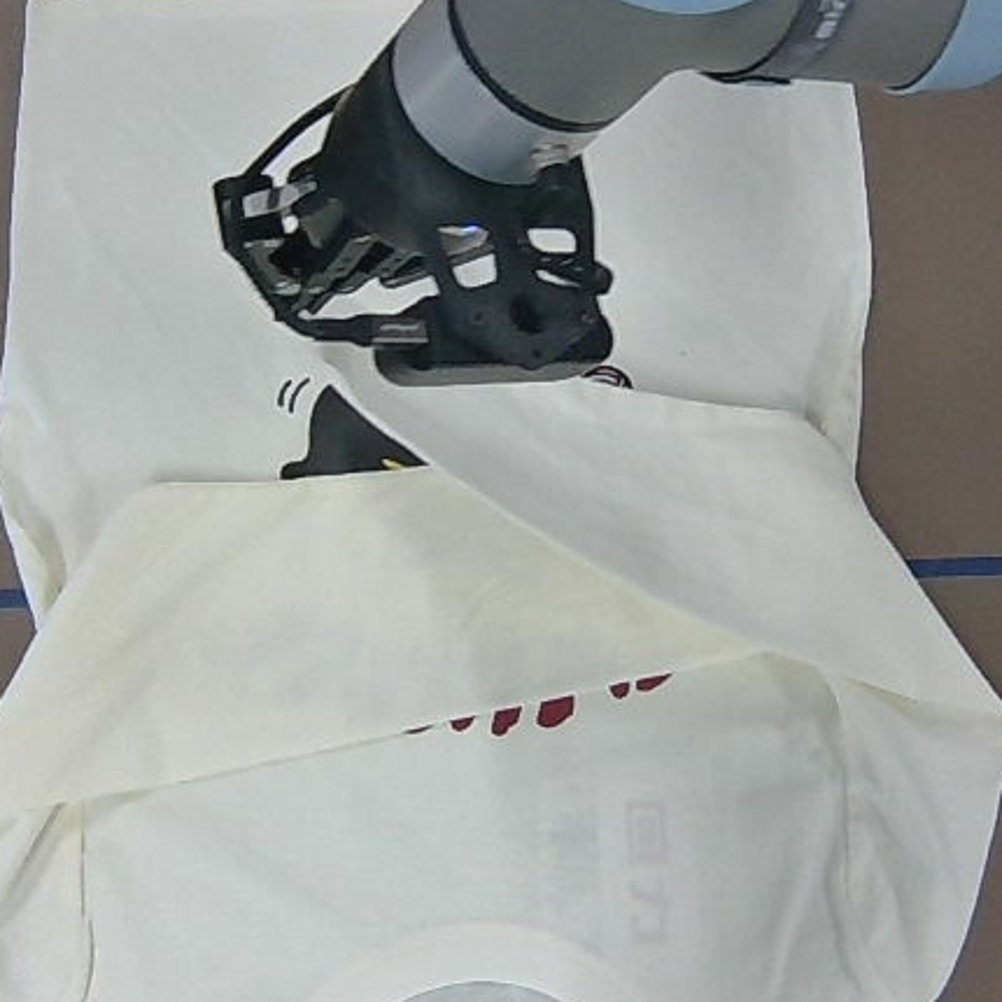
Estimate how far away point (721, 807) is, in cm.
78.8
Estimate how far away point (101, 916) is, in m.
0.754
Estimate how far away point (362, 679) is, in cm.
80.6
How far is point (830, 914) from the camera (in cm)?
77.0
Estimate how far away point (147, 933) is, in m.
0.753
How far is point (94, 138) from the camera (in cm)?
93.0
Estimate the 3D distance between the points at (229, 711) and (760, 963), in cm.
28.3
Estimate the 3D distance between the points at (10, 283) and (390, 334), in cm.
44.0
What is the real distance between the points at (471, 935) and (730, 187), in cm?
43.8
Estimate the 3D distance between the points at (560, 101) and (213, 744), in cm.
42.3
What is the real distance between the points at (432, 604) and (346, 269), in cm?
23.7
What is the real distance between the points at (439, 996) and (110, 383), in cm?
36.0
